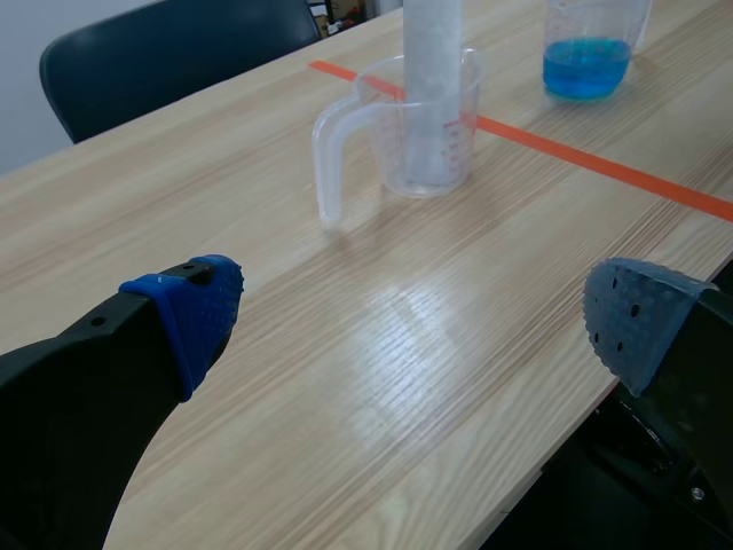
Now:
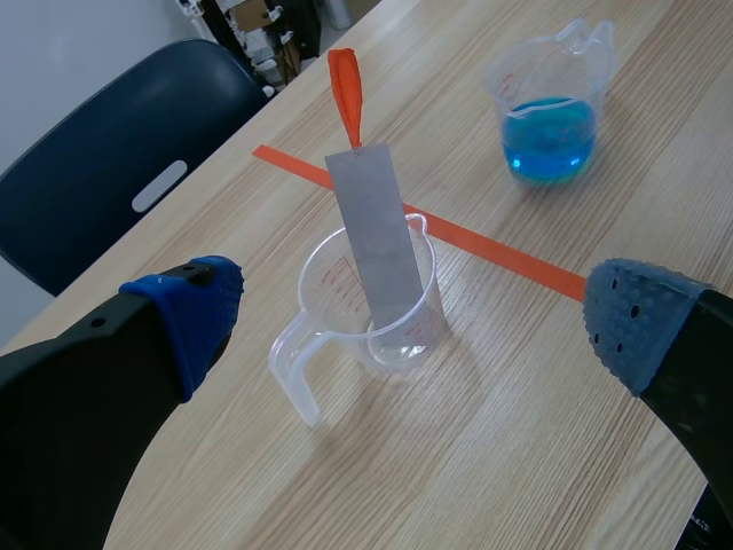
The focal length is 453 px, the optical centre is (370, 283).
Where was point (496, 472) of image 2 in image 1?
[501, 270]
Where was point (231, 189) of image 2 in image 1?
[283, 84]
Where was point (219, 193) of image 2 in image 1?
[271, 85]
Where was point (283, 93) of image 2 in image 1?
[345, 32]
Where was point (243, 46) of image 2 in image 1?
hidden
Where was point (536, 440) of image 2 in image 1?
[543, 252]
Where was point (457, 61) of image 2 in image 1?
[508, 27]
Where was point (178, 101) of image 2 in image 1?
[246, 24]
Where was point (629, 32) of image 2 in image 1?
[664, 23]
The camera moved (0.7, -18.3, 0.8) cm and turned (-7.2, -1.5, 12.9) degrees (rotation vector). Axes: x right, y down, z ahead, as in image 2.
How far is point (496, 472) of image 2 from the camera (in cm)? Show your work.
Match in image 1: (501, 270)
Lens distortion: small
Without the rotation = (501, 270) rotated by (7.2, 1.5, -12.9) degrees = (503, 182)
Shift in y = 182 - 472 = -290 px
Pixels from centre = 182 - 283 = -101 px
Depth = (focal length * move down - pixels from centre * move ahead) / shift = (453 * (-18.3) - (-101) * 0.8) / (-290) = (-8289.9 - (-80.8)) / (-290) = -8209.1 / (-290) = 28.3 cm
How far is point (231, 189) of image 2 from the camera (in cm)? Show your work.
Match in image 1: (283, 84)
Lens distortion: small
Without the rotation = (283, 84) rotated by (7.2, 1.5, -12.9) degrees = (239, 39)
Shift in y = 39 - 189 = -150 px
Pixels from centre = 39 - 283 = -244 px
Depth = (focal length * move down - pixels from centre * move ahead) / shift = (453 * (-18.3) - (-244) * 0.8) / (-150) = (-8289.9 - (-195.2)) / (-150) = -8094.7 / (-150) = 54.0 cm
